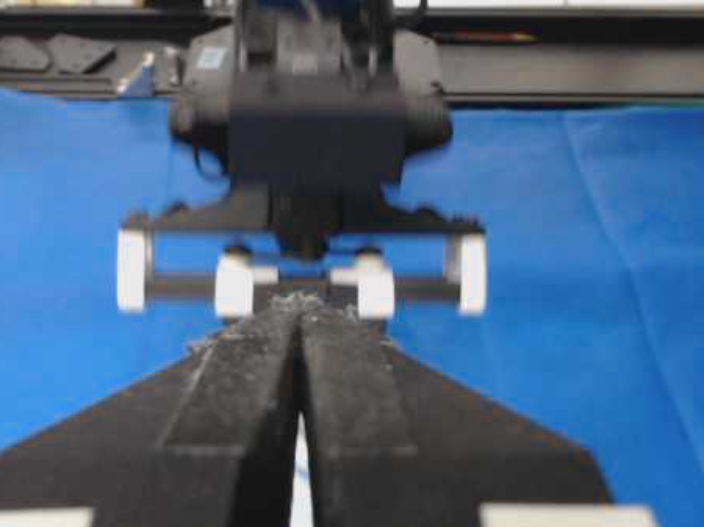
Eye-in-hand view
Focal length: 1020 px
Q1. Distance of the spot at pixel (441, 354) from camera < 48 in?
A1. yep

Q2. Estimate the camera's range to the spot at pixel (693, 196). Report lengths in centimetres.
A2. roughly 69.7 cm

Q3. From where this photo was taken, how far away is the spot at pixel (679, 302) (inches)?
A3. roughly 23.8 in

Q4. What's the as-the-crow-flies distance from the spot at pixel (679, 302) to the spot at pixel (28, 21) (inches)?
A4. roughly 24.5 in

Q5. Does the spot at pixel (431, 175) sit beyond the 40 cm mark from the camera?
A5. yep

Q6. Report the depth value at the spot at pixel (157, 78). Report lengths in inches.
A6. roughly 31.7 in

